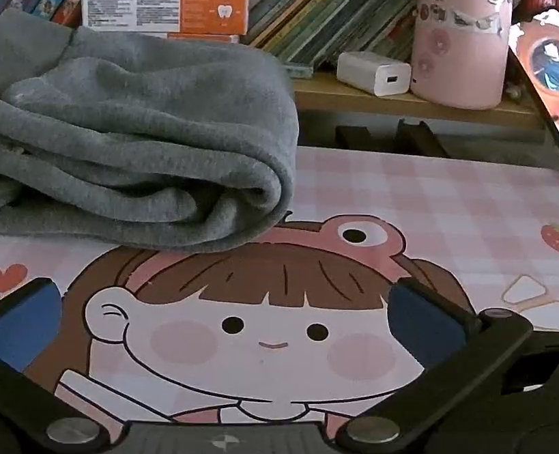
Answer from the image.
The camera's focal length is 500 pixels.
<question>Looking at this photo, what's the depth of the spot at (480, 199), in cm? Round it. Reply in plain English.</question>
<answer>Relative to the camera, the spot at (480, 199) sits at a depth of 35 cm.</answer>
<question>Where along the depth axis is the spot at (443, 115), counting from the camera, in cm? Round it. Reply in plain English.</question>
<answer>The camera is separated from the spot at (443, 115) by 42 cm.</answer>
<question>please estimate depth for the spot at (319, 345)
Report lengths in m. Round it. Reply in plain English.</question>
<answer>Seen from the camera, the spot at (319, 345) lies at a depth of 0.22 m.</answer>
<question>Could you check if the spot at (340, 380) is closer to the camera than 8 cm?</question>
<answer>No.</answer>
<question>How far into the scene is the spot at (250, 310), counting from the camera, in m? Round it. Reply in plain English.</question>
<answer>The estimated depth of the spot at (250, 310) from the camera is 0.23 m.</answer>
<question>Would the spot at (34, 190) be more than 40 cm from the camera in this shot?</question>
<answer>No.</answer>
